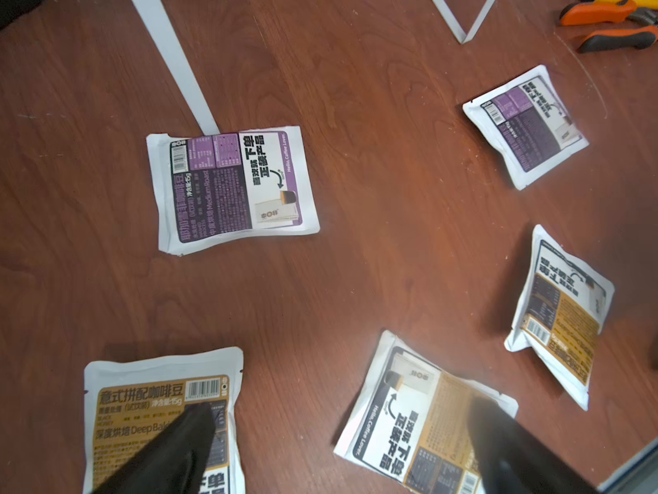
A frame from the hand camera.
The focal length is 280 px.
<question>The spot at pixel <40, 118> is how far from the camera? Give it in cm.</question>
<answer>23.6cm</answer>
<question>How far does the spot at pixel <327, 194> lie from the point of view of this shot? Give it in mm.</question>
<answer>247mm</answer>
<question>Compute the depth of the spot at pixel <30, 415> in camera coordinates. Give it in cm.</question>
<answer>19.2cm</answer>
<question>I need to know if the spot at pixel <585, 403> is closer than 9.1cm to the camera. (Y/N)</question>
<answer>N</answer>
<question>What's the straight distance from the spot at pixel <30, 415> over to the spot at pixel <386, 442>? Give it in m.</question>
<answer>0.245m</answer>
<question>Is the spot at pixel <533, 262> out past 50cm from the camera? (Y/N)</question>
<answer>N</answer>
